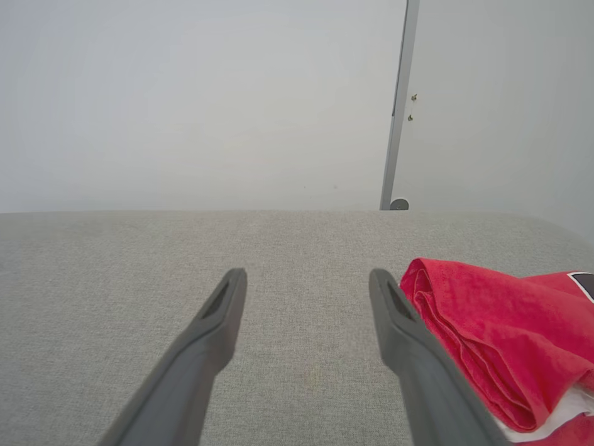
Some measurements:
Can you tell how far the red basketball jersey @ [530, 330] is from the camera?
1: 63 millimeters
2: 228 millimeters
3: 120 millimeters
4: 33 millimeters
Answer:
2: 228 millimeters
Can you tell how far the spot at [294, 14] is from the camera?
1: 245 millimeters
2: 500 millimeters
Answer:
2: 500 millimeters
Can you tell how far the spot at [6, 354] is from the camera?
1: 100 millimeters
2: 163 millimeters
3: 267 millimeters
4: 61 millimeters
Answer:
3: 267 millimeters
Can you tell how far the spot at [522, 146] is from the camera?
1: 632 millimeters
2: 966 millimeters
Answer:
1: 632 millimeters
